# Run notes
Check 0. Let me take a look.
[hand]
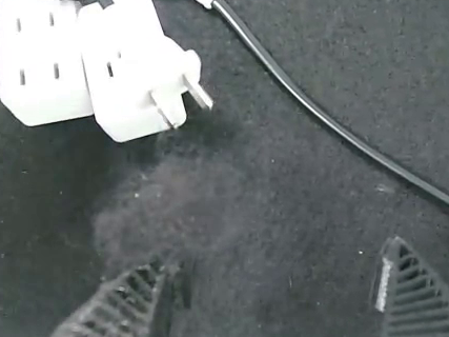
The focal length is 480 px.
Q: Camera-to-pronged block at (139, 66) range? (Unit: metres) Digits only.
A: 0.166
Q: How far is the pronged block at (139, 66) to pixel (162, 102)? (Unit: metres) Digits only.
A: 0.014
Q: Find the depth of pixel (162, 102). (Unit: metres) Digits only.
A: 0.166
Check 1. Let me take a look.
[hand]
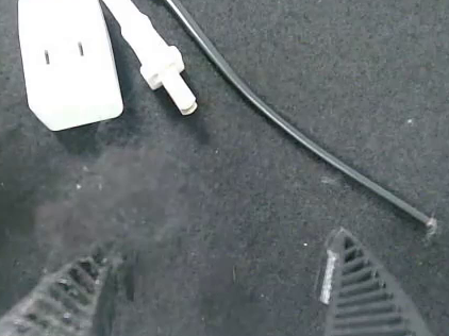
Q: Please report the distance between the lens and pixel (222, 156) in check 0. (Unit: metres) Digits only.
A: 0.178
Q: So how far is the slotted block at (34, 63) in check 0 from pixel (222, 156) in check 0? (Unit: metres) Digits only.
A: 0.074
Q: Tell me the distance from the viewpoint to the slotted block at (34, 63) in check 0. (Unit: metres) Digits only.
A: 0.172
